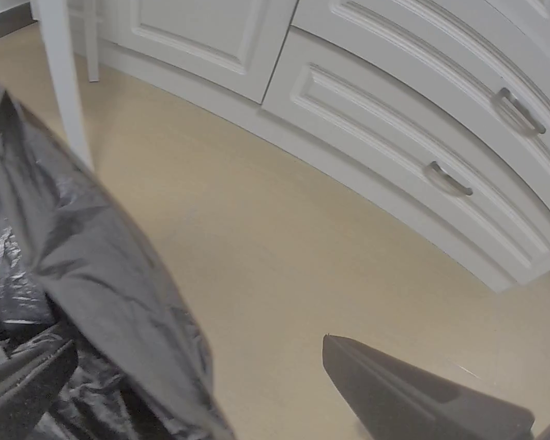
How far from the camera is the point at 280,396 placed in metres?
0.347

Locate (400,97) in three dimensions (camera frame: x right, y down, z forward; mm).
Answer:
(226, -202, 438)

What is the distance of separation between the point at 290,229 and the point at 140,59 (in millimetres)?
543

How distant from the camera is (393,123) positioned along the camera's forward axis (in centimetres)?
48.0

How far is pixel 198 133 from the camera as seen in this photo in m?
0.554

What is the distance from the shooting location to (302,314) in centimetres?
42.7

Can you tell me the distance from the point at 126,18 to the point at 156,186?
42.1 centimetres

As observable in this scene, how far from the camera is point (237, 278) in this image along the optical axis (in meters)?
0.414

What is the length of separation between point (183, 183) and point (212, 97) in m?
0.243

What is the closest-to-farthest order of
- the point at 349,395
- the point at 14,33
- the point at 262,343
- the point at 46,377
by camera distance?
1. the point at 46,377
2. the point at 349,395
3. the point at 262,343
4. the point at 14,33

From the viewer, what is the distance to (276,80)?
1.611 feet

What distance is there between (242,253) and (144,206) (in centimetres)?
18.4

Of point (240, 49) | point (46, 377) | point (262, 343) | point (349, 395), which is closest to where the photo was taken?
point (46, 377)

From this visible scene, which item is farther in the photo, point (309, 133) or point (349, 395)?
point (309, 133)

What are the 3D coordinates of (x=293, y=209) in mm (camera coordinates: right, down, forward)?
(37, -20, 536)

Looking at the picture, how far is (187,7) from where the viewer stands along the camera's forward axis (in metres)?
0.417

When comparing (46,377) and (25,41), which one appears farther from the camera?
(25,41)

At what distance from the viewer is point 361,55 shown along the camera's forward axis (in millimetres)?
403

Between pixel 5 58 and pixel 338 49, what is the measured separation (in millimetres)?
940

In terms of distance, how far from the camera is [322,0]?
0.355m

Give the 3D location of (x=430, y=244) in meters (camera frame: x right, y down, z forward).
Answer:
(0.387, 0.061, 0.649)

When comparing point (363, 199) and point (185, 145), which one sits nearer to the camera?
point (185, 145)

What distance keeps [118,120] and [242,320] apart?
1.572 feet
